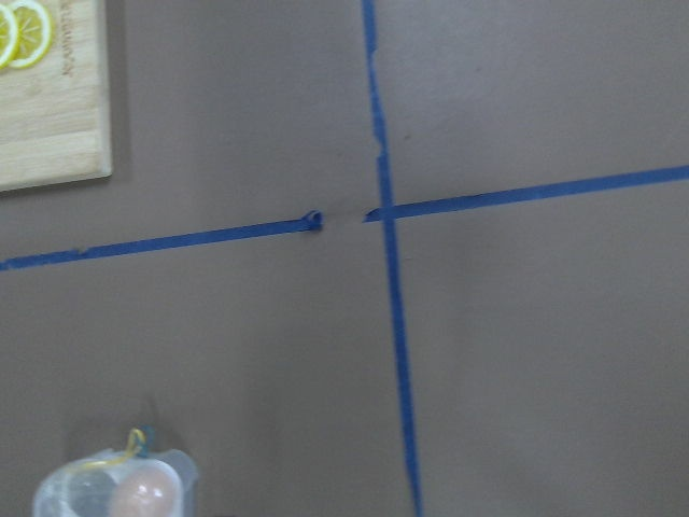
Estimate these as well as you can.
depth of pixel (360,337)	39.4 cm
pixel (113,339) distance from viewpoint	42.1 cm
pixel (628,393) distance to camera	36.8 cm
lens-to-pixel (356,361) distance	39.3 cm
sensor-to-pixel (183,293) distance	41.5 cm
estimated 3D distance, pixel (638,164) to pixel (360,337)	24.9 cm
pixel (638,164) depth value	37.4 cm
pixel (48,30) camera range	43.1 cm
